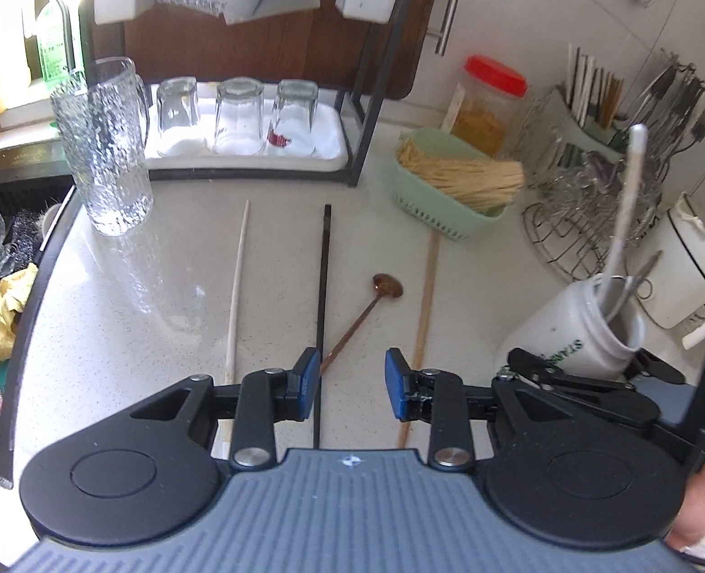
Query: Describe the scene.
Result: A gripper with blue-tipped jaws is held over a pale kitchen counter where three thin sticks and a small ladle-like spoon are laid out. Behind them are upside-down glasses on a white tray, a clear pitcher, a basket and a jar. Utensils in holders and a white crock stand on the right.
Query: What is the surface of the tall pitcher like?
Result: It is clear with a bumpy, crinkled texture all over.
Query: Any idea how far the red-lidded jar seen at (490, 106) is from the spot at pixel (550, 262)?
Result: 23.2 centimeters
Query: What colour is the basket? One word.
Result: Green
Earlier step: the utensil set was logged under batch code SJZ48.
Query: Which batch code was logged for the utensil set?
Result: Batch code SJZ48
Query: Quick one: depth of the copper spoon seen at (388, 285)?
Result: 32.9 centimeters
Query: More than 16 centimeters between the camera and the white chopstick seen at (235, 290)? True or false?
Result: true
